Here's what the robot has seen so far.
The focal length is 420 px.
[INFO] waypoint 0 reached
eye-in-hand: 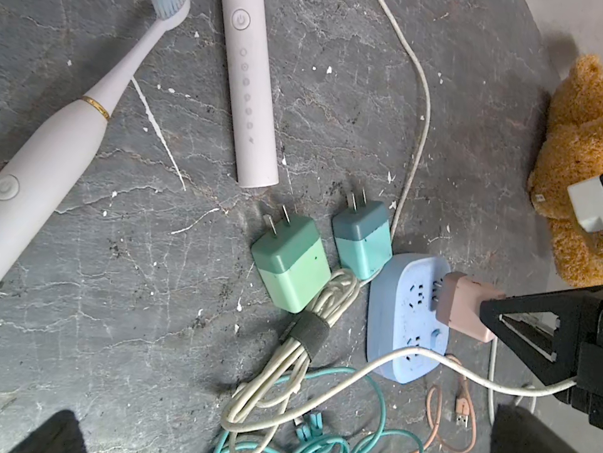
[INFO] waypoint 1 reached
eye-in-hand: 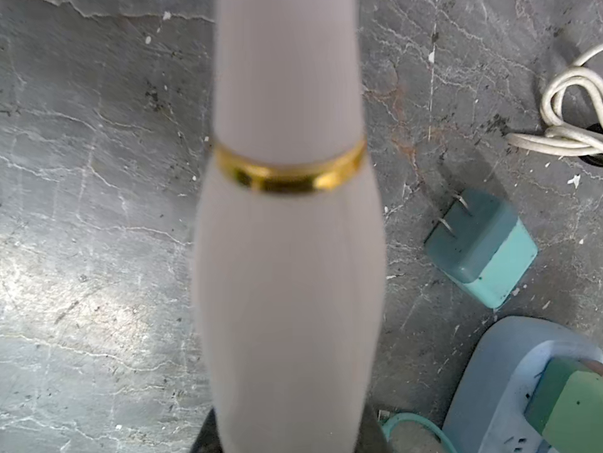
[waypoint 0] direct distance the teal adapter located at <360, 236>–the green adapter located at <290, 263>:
2.8 in
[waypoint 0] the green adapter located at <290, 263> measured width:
1.8 in
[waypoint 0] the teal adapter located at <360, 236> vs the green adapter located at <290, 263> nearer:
the green adapter
